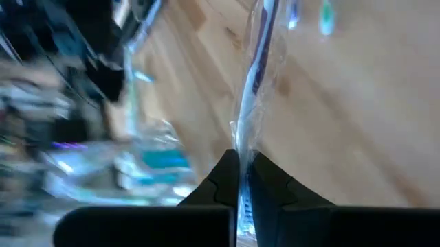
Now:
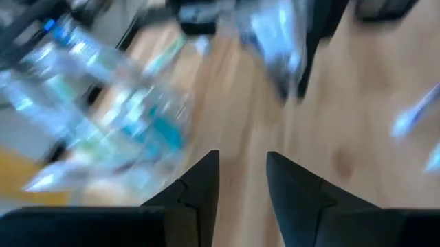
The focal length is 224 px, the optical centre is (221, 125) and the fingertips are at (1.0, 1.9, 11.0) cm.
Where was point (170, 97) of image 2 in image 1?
[154, 137]
